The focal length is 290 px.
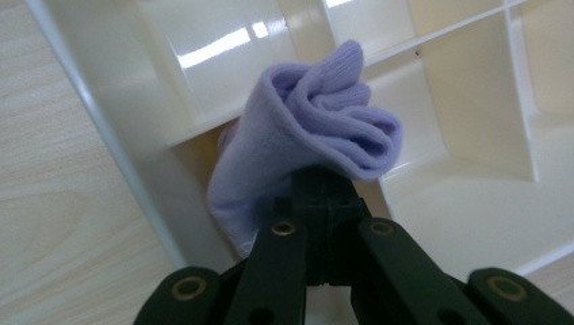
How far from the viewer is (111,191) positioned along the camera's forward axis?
0.428 feet

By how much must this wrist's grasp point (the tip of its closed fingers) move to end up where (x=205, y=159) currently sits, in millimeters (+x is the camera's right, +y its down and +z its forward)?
(-45, -9, 13)

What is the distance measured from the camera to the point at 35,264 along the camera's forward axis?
0.131 m

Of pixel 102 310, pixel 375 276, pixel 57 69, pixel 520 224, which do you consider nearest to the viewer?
pixel 375 276

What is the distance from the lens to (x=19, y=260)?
0.427 feet

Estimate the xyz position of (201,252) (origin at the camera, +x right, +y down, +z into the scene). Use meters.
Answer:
(-0.018, 0.019, 0.063)

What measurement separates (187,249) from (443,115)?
13.4 cm

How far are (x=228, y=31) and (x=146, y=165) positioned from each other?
0.271ft

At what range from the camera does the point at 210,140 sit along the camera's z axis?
130 millimetres

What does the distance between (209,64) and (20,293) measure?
13.4cm

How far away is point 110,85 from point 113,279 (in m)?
0.114

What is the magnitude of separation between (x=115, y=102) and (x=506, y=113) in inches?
4.96

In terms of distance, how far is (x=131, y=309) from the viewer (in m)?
0.143

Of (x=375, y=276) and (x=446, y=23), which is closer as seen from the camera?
(x=375, y=276)

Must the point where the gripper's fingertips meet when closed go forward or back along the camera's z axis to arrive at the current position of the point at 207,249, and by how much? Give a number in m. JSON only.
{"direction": "back", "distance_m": 0.045}

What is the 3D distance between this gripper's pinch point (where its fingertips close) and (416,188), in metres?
0.056

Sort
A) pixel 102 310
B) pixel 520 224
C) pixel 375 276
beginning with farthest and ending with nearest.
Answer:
1. pixel 102 310
2. pixel 520 224
3. pixel 375 276

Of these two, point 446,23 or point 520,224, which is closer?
point 520,224

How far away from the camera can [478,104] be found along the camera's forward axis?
11.9cm

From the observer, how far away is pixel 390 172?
150 millimetres

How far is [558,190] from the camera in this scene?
10.0 centimetres

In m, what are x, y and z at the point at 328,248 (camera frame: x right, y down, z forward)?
(0.011, 0.023, 0.079)

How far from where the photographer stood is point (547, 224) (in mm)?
89

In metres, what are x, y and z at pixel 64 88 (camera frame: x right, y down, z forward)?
(-0.091, -0.030, 0.119)

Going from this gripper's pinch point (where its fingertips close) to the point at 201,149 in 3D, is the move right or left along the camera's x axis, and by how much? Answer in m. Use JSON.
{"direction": "left", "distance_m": 0.046}

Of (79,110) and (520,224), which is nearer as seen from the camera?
(520,224)
